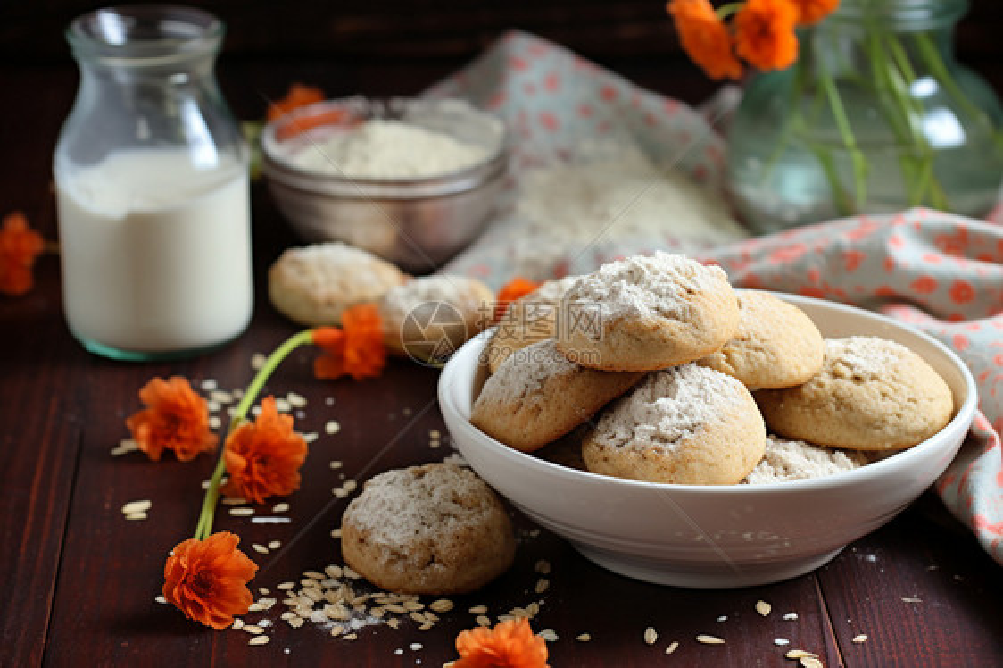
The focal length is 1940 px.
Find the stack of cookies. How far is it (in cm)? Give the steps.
Position in the image: (696, 381)
Edges: (486, 356), (950, 409)
Apparent size = √((950 - 486)² + (409 - 356)²) = 467 px
True size ≈ 16.9 cm
Distance from the camera = focal length × true size / apparent size = 1940 × 16.9 / 467 = 70.2 cm
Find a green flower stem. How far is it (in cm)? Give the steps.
Position in the image: (238, 420)
Edges: (193, 536), (306, 329)
Apparent size = √((306 - 193)² + (536 - 329)²) = 236 px
True size ≈ 9.3 cm
Distance from the camera = focal length × true size / apparent size = 1940 × 9.3 / 236 = 76.4 cm
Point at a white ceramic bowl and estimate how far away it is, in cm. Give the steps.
Position in the image: (712, 515)
Edges: (482, 477), (953, 456)
Apparent size = √((953 - 482)² + (477 - 456)²) = 471 px
True size ≈ 16.7 cm
Distance from the camera = focal length × true size / apparent size = 1940 × 16.7 / 471 = 68.8 cm
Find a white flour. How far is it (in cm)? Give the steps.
Position in the image: (389, 152)
Edges: (293, 156), (486, 150)
Apparent size = √((486 - 293)² + (156 - 150)²) = 193 px
True size ≈ 10.3 cm
Distance from the camera = focal length × true size / apparent size = 1940 × 10.3 / 193 = 103.5 cm
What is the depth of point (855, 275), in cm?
89.1
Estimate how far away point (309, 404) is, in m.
0.872
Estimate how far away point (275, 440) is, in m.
0.783
